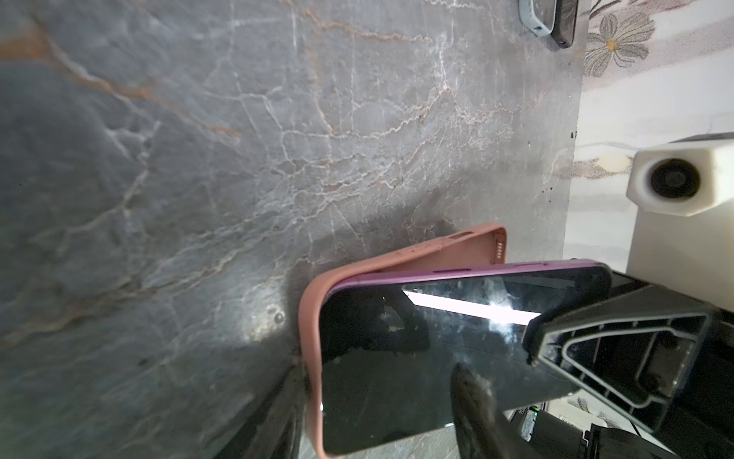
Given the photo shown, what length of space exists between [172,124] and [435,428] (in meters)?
0.143

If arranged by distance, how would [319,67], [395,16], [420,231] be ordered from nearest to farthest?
[319,67] → [395,16] → [420,231]

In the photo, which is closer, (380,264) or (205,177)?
(205,177)

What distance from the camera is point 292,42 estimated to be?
83 mm

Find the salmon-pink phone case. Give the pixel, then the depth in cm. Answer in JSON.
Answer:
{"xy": [405, 258], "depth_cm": 11.8}

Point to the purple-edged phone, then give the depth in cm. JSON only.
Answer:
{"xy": [417, 358], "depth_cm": 10.4}

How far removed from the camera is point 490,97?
7.59 inches

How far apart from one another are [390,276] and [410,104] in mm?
82

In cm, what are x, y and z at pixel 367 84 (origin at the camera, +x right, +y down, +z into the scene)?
(-0.3, -5.5, 10.7)

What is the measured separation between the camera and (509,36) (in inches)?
8.06

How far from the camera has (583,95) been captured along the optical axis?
0.521 m

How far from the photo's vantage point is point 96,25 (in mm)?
54

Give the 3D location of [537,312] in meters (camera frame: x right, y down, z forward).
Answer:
(0.076, 0.038, 0.120)

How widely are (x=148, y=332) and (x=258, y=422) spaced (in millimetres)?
35

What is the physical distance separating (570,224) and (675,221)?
1.611ft

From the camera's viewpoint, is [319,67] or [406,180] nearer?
[319,67]

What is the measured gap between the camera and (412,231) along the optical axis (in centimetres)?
14.1

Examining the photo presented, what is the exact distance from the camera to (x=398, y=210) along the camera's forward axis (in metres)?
0.131

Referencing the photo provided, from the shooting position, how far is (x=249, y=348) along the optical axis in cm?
8.4
